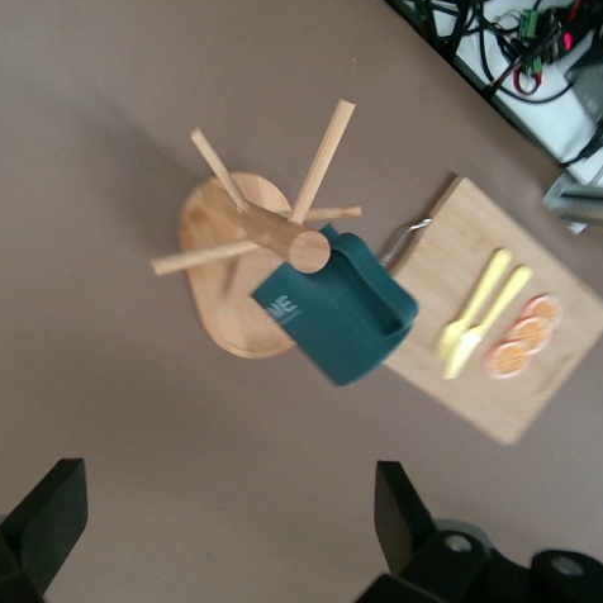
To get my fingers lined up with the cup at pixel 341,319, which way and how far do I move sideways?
right 6.4 centimeters
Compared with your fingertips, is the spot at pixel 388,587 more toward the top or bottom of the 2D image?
bottom
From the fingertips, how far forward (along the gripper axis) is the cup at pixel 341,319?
17.1 centimeters
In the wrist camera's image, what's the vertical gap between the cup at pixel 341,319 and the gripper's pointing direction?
up 3.7 centimeters
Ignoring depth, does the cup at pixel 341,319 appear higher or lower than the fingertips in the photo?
higher
